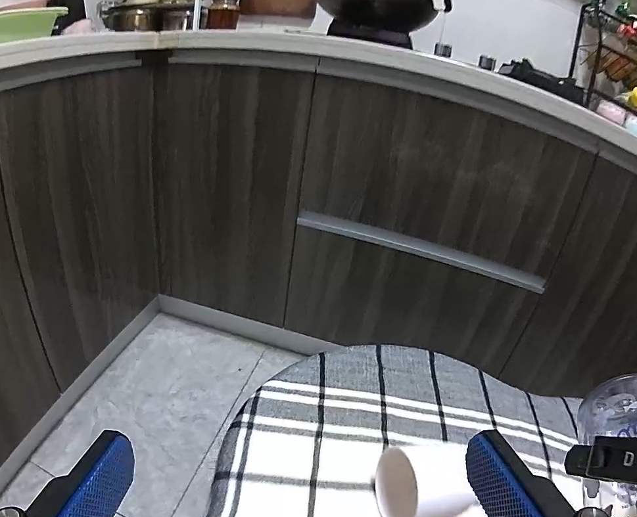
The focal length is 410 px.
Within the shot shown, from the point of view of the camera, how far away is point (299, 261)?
0.973 metres

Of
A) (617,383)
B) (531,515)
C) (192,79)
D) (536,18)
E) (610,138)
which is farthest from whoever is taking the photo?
(536,18)

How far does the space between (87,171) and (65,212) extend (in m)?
0.097

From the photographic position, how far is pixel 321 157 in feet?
2.783

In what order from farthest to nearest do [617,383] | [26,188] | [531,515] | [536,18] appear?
[536,18] > [26,188] > [617,383] > [531,515]

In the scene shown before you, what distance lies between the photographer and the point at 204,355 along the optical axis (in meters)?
1.080

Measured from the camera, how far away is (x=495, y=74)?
66.5 cm

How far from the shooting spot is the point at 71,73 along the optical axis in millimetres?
587

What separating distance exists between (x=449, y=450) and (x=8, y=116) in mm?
736

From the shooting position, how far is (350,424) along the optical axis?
1.172ft

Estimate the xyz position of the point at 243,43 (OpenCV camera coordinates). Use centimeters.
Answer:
(-14.7, -45.5, 74.7)

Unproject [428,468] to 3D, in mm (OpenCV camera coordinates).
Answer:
(79, 145, 248)

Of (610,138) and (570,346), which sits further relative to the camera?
(570,346)

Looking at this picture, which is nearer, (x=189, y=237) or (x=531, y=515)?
(x=531, y=515)

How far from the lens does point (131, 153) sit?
0.846 meters

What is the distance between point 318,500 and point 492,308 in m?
0.739

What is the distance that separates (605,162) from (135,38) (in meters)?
1.005

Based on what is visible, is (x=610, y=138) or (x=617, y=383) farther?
(x=610, y=138)

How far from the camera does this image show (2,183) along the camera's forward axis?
0.504 m

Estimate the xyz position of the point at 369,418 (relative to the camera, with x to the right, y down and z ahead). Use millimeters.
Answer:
(51, 153, 368)

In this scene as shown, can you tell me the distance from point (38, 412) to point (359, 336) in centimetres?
80.2

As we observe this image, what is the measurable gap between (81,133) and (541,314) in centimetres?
108.0

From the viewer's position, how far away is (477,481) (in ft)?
0.311
